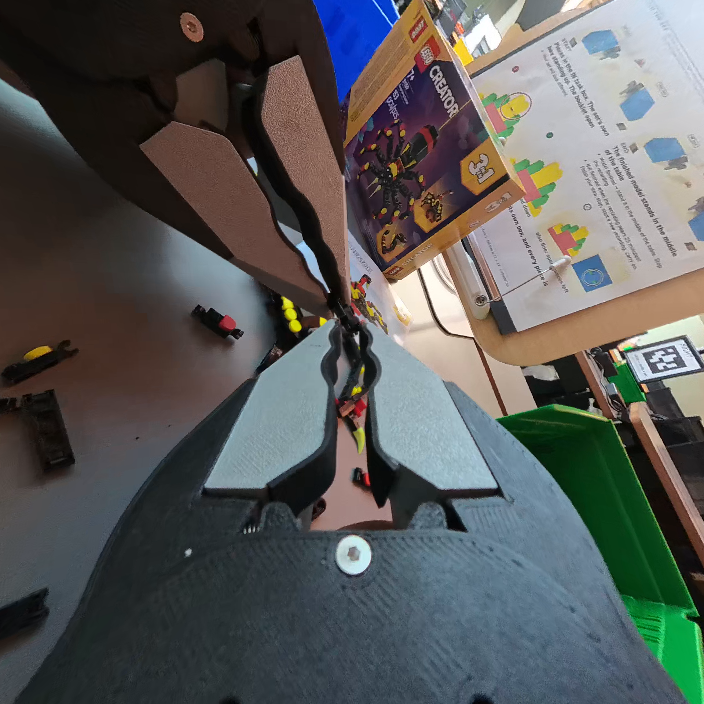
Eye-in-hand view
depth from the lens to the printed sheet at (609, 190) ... 286 millimeters
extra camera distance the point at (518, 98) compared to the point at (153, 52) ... 235 millimeters
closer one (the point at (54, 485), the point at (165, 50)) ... the point at (165, 50)
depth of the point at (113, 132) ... 84 millimeters
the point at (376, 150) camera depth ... 298 millimeters
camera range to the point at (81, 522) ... 107 millimeters
